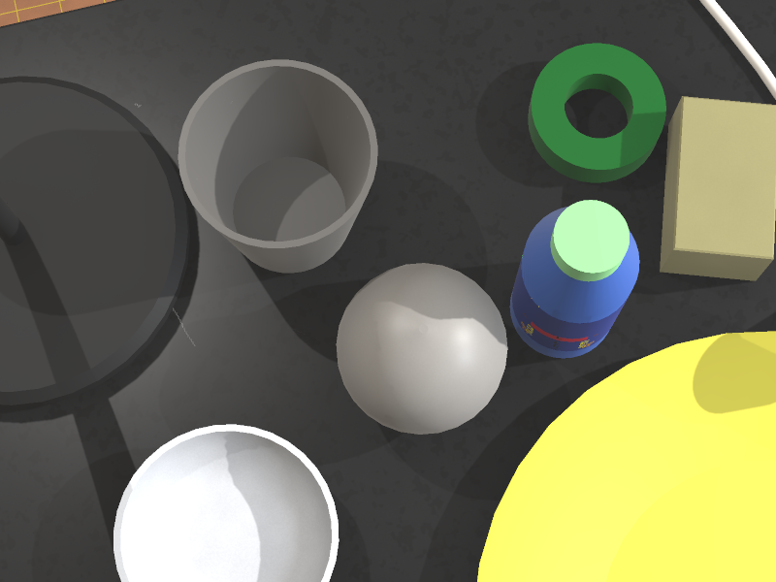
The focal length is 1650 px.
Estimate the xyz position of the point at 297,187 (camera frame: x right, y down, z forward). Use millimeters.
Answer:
(-42, -48, 772)

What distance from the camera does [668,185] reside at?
0.76 meters

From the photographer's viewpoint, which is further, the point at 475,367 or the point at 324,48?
the point at 324,48

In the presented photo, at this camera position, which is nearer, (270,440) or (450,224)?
(270,440)

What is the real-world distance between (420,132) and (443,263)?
0.07m

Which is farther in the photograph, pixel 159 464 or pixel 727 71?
pixel 727 71

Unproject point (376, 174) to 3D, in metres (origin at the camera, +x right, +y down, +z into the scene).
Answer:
(-0.005, -0.055, 0.778)

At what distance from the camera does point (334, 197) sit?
77.1cm

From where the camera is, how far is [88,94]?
0.77m

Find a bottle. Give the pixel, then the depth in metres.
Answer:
(573, 278), 0.661 metres

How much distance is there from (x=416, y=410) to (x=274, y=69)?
0.16 meters

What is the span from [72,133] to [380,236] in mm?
150

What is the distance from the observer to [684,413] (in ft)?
2.42

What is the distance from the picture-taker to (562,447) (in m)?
0.73

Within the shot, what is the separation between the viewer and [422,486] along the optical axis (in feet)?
2.43

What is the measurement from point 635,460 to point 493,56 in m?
0.21

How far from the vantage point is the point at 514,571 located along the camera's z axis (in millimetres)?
715

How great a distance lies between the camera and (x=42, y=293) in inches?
29.31
